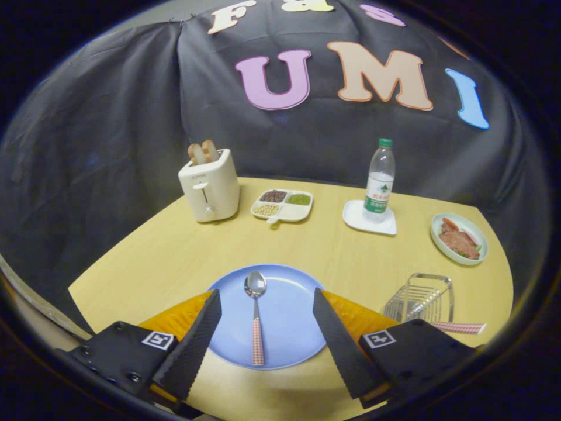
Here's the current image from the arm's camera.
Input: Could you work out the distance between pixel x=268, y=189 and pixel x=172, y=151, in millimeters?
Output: Around 549 millimeters.
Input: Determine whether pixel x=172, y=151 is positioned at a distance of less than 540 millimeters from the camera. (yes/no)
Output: No
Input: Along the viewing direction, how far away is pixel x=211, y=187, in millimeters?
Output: 454 millimeters, roughly.
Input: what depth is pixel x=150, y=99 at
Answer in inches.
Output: I'd estimate 22.4 inches.
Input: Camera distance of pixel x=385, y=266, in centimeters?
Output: 32.5 centimeters, roughly.
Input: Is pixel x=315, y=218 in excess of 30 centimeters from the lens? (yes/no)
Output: Yes
